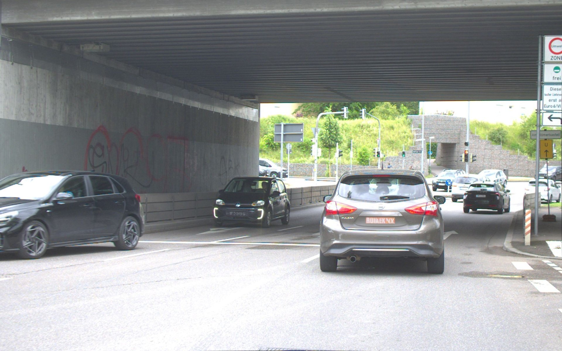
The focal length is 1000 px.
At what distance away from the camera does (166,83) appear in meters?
34.3

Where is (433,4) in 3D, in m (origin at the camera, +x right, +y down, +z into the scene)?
(3.32, -3.57, 21.52)

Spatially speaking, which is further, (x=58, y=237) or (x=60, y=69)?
(x=60, y=69)

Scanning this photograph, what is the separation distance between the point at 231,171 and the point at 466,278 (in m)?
27.8

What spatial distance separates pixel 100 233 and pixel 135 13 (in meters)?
7.37

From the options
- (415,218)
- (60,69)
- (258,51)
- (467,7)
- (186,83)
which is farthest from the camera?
(186,83)

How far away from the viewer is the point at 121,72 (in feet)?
100

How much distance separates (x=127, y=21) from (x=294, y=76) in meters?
11.9

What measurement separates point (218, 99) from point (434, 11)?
19.3 metres

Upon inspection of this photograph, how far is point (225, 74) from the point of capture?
33854mm

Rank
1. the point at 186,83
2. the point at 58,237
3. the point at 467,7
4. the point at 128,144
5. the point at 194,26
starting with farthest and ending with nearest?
the point at 186,83 > the point at 128,144 > the point at 194,26 > the point at 467,7 > the point at 58,237

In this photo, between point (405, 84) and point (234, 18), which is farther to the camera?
point (405, 84)

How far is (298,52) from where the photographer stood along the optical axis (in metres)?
28.4

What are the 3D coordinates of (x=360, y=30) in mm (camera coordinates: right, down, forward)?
(1949, -3387, 24111)

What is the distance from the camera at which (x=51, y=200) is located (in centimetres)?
1672

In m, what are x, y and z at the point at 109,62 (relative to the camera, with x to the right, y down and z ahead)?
(-5.02, -3.23, 29.74)

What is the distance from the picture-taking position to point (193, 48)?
27990 millimetres

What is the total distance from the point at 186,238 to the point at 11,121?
16.7 feet

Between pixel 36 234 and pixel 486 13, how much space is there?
11024 millimetres

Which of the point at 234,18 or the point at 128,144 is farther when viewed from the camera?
the point at 128,144

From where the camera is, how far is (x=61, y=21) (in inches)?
931

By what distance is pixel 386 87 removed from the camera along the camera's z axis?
125ft

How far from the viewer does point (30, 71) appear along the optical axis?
24934 mm
